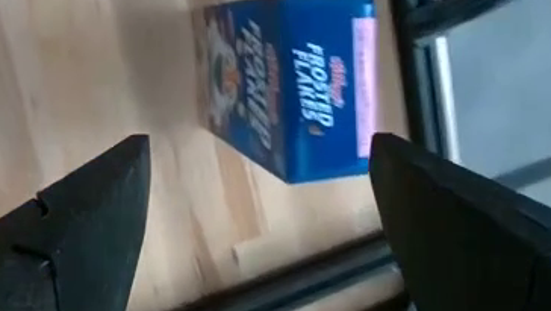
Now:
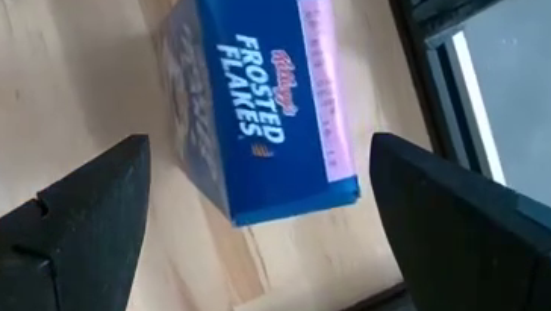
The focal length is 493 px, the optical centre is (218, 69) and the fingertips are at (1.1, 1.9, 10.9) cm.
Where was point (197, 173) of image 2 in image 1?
[239, 138]
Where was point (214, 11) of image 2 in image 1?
[291, 21]
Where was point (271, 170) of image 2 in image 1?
[321, 146]
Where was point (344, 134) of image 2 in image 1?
[372, 123]
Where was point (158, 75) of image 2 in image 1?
[194, 46]
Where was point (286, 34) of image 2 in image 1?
[342, 45]
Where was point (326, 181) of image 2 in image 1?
[356, 157]
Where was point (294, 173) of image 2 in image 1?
[336, 149]
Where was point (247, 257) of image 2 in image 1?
[249, 203]
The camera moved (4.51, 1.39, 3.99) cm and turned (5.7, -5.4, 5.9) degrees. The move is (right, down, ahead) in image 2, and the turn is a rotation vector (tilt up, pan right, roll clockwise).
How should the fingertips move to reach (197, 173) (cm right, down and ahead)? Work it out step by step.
In image 1: (239, 138)
Lens distortion: small
With the camera's turn undone = (239, 138) rotated by (-5.7, 5.4, -5.9) degrees = (296, 185)
Disparity in x = 296 - 197 = 99 px
Pixels from centre = 296 - 218 = 78 px
Depth = (focal length * move right - pixels from centre * move ahead) / disparity = (493 * 4.51 - 78 * 3.99) / 99 = (2223.43 - 311.22) / 99 = 1912.21 / 99 = 19.3 cm
Right of the camera = (x - centre x) * depth / focal length = (197 - 218) * 19.3 / 493 = -0.8 cm
Down from the camera = (y - centre y) * depth / focal length = (173 - 69) * 19.3 / 493 = 4.1 cm
From the fingertips = (right, down, depth) - fingertips = (-0.8, 4.1, 19.3) - (1.1, 1.9, 10.9) = (-1.9, 2.2, 8.4) cm
Between the fingers? no
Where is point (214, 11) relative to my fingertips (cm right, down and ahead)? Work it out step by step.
In image 1: (291, 21)
Lens distortion: small
With the camera's turn undone = (291, 21) rotated by (-5.7, 5.4, -5.9) degrees = (336, 60)
Disparity in x = 336 - 214 = 122 px
Pixels from centre = 336 - 218 = 118 px
Depth = (focal length * move right - pixels from centre * move ahead) / disparity = (493 * 4.51 - 118 * 3.99) / 122 = (2223.43 - 470.82) / 122 = 1752.61 / 122 = 14.4 cm
Right of the camera = (x - centre x) * depth / focal length = (214 - 218) * 14.4 / 493 = -0.1 cm
Down from the camera = (y - centre y) * depth / focal length = (11 - 69) * 14.4 / 493 = -1.7 cm
From the fingertips = (right, down, depth) - fingertips = (-0.1, -1.7, 14.4) - (1.1, 1.9, 10.9) = (-1.2, -3.6, 3.5) cm
Between the fingers? no
